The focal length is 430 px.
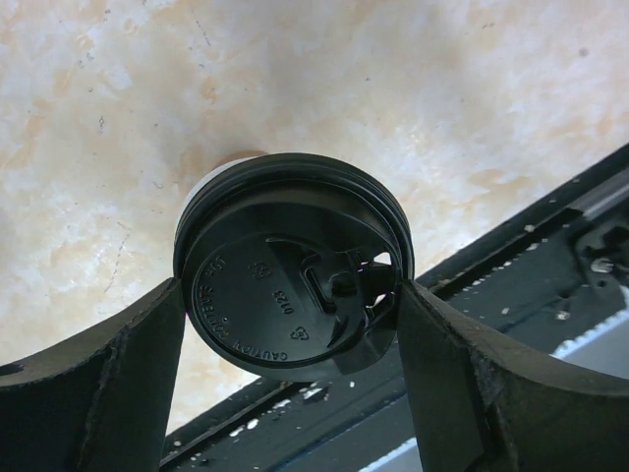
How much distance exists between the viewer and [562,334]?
0.398 metres

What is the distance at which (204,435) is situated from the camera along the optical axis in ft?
1.227

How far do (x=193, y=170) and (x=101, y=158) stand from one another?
5.9cm

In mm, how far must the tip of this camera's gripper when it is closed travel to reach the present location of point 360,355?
34

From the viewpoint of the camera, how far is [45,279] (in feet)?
0.960

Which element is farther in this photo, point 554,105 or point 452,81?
point 554,105

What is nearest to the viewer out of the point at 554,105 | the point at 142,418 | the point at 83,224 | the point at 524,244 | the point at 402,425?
the point at 142,418

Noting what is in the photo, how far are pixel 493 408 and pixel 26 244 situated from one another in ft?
1.015

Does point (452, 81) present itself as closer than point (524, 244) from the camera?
Yes

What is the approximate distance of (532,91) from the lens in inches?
12.39

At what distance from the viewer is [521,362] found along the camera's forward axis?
3.18 inches

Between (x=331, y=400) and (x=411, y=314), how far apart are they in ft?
0.918

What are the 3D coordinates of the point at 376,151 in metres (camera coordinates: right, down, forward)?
(0.044, -0.060, 0.308)

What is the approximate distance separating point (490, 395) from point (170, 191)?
254mm

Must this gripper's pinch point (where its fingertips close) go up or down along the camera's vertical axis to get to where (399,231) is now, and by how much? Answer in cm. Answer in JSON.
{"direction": "up", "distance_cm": 2.1}

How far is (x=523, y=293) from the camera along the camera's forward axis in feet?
1.238

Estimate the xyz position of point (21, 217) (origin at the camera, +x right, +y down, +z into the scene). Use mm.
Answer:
(-198, -12, 274)

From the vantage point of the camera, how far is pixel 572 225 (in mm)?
362

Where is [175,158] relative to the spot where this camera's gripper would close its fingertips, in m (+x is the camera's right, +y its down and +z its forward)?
(-0.086, -0.071, 0.132)

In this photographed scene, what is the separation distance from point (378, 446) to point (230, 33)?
376mm

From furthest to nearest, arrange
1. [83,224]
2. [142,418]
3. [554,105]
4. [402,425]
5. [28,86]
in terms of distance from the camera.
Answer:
[402,425]
[554,105]
[83,224]
[28,86]
[142,418]

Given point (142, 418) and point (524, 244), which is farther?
point (524, 244)

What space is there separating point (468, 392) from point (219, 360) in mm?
288

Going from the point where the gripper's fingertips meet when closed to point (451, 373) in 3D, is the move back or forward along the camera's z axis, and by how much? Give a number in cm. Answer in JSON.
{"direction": "back", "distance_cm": 5.1}

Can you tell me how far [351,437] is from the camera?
39.7 centimetres

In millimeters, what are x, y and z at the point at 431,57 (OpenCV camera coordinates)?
(79, -121, 291)

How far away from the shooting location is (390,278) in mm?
144
